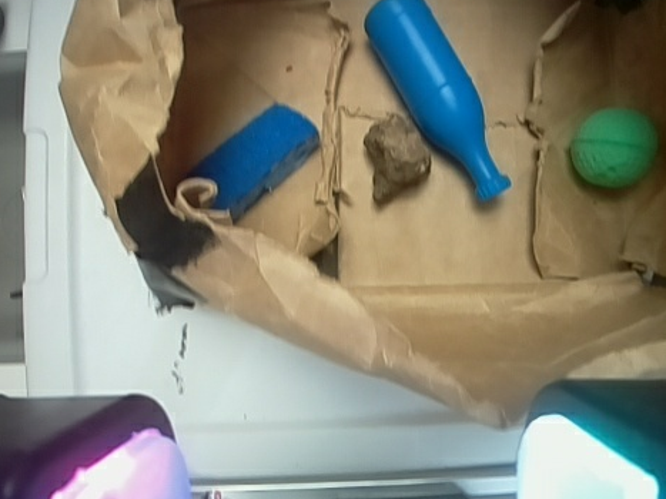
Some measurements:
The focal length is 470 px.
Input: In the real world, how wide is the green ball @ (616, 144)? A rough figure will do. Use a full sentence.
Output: The physical width of the green ball @ (616, 144) comes out to 38 mm.
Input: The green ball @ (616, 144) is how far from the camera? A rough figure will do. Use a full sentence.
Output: From the viewpoint of this photo, the green ball @ (616, 144) is 216 mm away.
